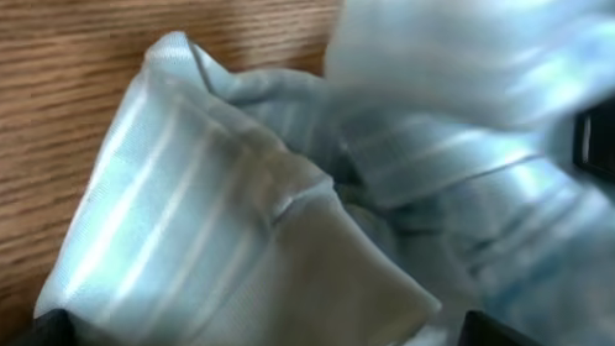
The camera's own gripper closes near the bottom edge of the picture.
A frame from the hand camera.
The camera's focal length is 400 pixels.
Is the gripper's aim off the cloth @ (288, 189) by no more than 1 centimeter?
No.
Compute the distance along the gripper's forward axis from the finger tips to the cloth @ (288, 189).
Roughly 1.0 centimeters.
